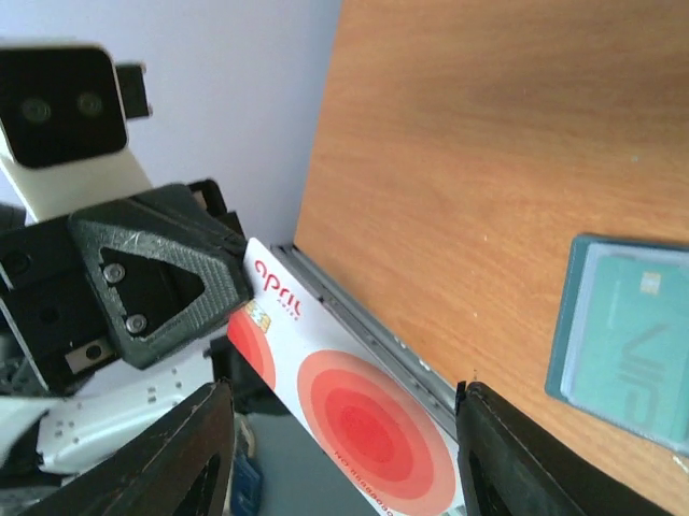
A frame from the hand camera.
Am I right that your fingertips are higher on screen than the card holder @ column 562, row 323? no
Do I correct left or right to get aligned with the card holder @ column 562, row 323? right
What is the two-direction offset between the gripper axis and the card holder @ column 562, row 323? 13.7 cm right, 8.1 cm down
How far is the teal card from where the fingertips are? approximately 19.8 cm
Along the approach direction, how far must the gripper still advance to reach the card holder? approximately 14.9 cm
